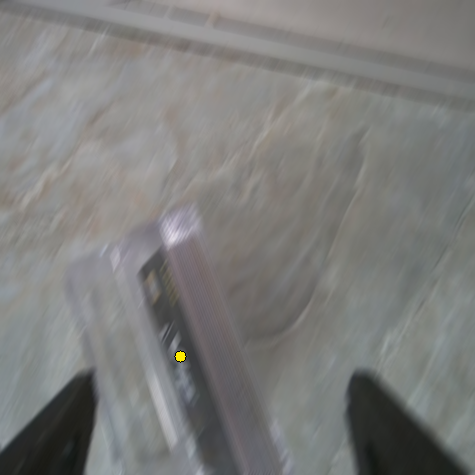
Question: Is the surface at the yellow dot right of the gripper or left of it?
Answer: My answer: left.

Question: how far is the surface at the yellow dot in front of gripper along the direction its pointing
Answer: 0.036 metres from the fingertips.

